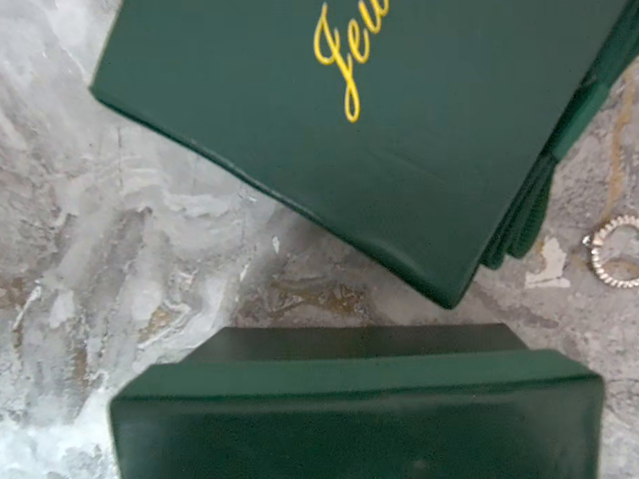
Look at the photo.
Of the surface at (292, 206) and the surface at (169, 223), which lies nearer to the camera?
The surface at (292, 206)
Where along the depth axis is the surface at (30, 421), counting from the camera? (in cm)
15.0 centimeters
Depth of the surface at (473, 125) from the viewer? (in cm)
9.1 centimeters
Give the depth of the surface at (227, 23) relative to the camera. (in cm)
9.6 centimeters
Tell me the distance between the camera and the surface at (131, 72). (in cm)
9.9 centimeters
